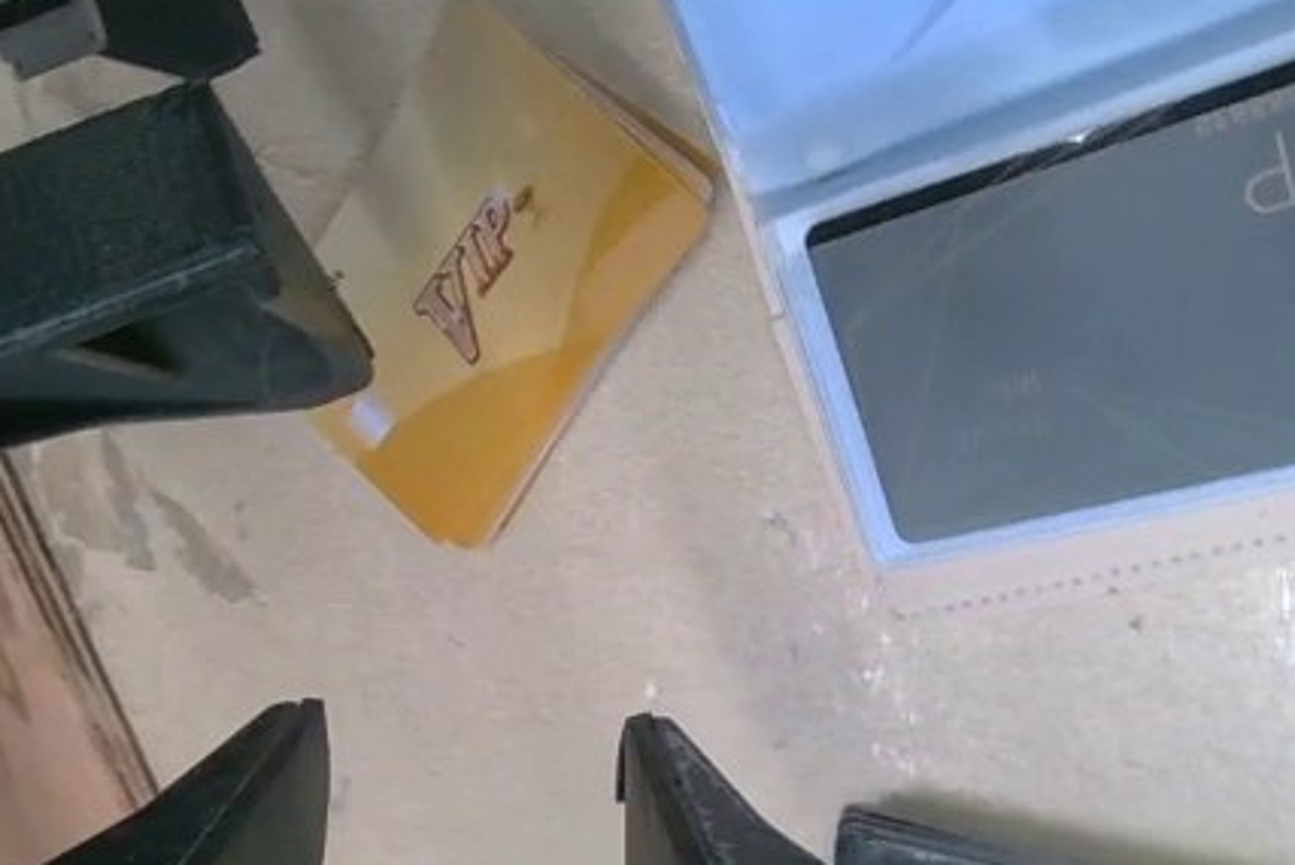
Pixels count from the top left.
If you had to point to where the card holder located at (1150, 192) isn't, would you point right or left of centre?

Left

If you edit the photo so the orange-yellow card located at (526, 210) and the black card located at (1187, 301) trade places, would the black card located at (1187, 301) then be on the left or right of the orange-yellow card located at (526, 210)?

Left

